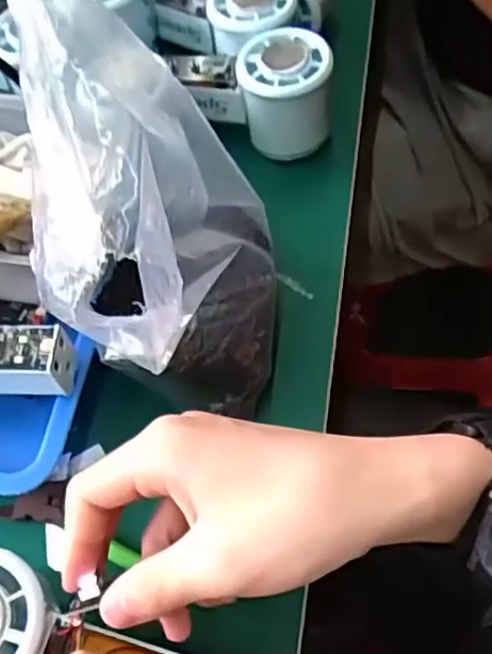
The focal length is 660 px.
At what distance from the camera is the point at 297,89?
401 mm

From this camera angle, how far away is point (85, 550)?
25.4cm

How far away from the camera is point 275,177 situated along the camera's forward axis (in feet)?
1.456

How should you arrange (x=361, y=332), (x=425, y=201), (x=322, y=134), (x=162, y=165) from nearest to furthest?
(x=162, y=165) < (x=322, y=134) < (x=425, y=201) < (x=361, y=332)

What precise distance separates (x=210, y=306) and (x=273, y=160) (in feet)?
0.541

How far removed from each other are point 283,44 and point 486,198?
289 millimetres

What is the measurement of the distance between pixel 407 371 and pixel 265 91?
0.702 m

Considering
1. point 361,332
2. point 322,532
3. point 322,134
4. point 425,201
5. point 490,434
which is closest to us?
point 322,532

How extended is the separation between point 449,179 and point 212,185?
32.5 centimetres

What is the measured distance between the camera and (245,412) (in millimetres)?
346

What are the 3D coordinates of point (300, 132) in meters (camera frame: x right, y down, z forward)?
(0.034, -0.122, 0.428)

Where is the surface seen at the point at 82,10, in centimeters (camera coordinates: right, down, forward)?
(-6.2, -12.0, 25.8)

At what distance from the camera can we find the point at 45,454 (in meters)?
0.314

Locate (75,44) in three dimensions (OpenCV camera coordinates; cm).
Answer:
(-6.1, -10.0, 24.1)

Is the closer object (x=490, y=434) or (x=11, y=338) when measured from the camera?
(x=490, y=434)

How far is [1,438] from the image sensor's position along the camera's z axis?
34.7 cm

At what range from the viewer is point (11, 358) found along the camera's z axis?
308 mm

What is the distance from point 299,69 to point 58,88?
208 millimetres

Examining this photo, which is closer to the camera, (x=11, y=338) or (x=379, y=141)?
(x=11, y=338)

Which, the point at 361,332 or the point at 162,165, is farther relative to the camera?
the point at 361,332

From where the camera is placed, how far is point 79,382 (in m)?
0.328

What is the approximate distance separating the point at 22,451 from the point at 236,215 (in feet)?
0.575

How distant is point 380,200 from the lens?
2.078 ft
